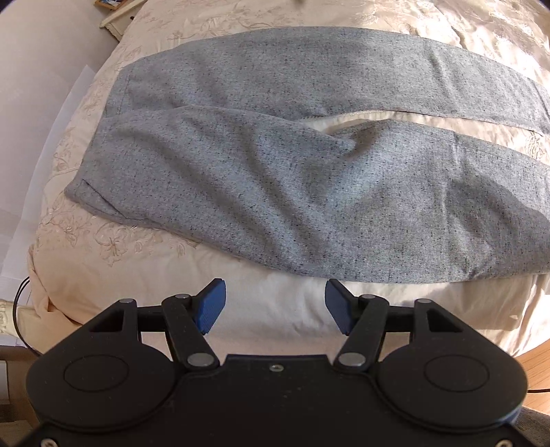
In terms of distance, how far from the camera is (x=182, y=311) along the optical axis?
8.6cm

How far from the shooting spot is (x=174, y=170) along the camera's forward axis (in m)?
0.300

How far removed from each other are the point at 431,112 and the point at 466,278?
201mm

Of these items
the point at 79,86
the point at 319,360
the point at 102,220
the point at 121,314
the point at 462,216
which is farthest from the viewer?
the point at 79,86

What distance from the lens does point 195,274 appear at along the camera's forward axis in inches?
10.33

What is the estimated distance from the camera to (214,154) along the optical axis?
28.9 cm

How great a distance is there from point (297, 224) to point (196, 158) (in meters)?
0.149

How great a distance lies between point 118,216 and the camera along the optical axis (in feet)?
0.999

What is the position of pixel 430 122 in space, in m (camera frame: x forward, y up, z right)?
(0.257, 0.125, 0.189)

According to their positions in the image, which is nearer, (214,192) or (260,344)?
(260,344)

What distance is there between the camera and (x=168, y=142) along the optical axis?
0.988ft

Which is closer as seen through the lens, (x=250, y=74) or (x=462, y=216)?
(x=462, y=216)

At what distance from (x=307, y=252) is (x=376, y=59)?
0.292 metres

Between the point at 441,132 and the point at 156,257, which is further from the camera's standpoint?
the point at 156,257

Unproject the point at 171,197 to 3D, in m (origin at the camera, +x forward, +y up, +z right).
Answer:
(0.288, 0.031, -0.128)

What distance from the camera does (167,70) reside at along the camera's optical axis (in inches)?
14.41

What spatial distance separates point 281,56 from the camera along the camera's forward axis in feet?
1.063

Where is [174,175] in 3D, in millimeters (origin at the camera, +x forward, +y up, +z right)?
(299, 60, -129)

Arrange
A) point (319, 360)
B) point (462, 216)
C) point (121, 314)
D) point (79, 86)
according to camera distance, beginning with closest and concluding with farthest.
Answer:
point (319, 360)
point (121, 314)
point (462, 216)
point (79, 86)

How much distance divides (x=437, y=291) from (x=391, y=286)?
5.0cm

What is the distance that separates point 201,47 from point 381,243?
0.435m

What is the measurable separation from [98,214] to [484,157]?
20.95 inches

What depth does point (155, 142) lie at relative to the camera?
309 mm
